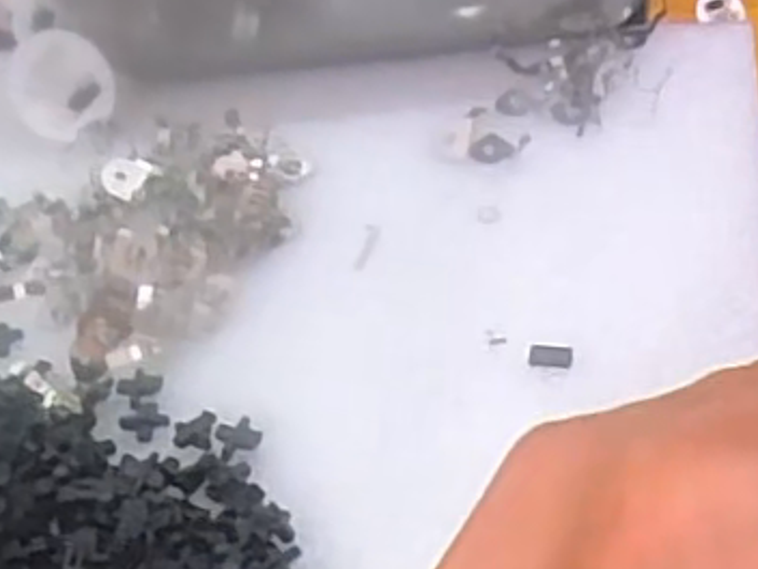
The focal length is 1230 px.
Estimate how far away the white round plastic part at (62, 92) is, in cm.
36.9
